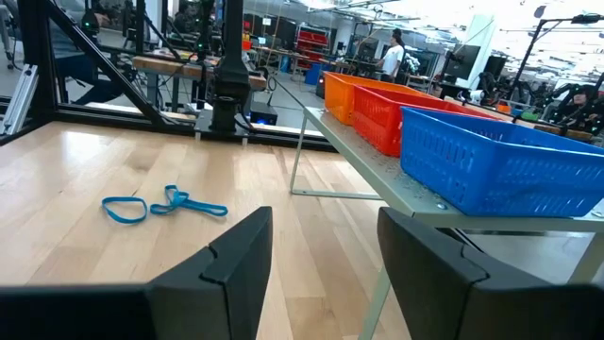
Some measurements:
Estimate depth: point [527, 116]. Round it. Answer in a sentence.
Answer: Point [527, 116] sits 3.00 m from the camera.
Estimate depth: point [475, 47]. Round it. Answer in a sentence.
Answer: Point [475, 47] sits 3.75 m from the camera.
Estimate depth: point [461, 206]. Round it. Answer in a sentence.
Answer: Point [461, 206] sits 0.22 m from the camera.
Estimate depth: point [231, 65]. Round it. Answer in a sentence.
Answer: Point [231, 65] sits 0.68 m from the camera.
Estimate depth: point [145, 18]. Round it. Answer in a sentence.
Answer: Point [145, 18] sits 1.84 m from the camera.
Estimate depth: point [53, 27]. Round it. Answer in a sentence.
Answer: Point [53, 27] sits 0.66 m from the camera.
